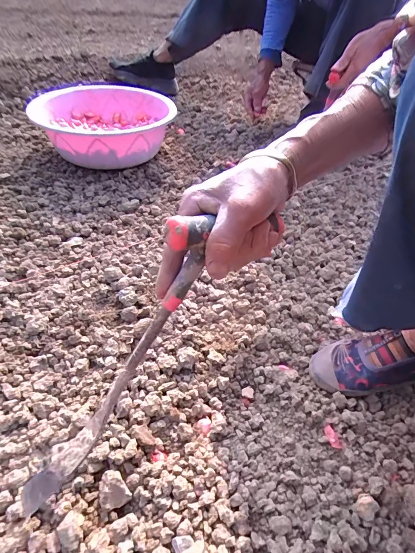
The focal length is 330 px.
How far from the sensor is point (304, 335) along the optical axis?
1.749 feet

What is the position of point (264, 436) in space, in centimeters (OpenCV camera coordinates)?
(7.2, 20.4, 41.6)

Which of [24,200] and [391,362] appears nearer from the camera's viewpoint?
[391,362]

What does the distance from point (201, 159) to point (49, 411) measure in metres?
0.776

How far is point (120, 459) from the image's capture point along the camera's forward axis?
375mm

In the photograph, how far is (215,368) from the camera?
1.544 feet

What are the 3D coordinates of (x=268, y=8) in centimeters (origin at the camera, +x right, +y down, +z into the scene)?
(20.6, -89.8, 109.8)

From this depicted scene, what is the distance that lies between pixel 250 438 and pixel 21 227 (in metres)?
0.597

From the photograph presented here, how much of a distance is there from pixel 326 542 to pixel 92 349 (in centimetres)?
36.8

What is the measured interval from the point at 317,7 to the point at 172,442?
1.344 meters

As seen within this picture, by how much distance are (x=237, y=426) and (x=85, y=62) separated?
4.861 ft

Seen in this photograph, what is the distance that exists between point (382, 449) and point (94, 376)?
39.2 cm

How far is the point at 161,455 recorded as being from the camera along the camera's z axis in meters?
0.392

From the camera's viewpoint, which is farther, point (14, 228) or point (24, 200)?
point (24, 200)

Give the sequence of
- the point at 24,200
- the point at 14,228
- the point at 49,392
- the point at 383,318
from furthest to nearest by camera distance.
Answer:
the point at 24,200, the point at 14,228, the point at 49,392, the point at 383,318

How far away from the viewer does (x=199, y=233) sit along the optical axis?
0.250 meters

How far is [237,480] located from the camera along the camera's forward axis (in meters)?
0.370

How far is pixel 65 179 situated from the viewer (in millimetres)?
828

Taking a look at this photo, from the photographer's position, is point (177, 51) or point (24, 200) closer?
point (24, 200)

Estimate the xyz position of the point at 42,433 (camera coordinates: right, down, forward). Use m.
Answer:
(-0.196, 0.186, 0.388)

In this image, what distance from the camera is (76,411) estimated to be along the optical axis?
420 millimetres

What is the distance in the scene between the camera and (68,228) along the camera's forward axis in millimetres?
681

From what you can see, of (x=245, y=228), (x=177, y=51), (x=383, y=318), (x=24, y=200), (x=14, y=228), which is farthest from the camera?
(x=177, y=51)
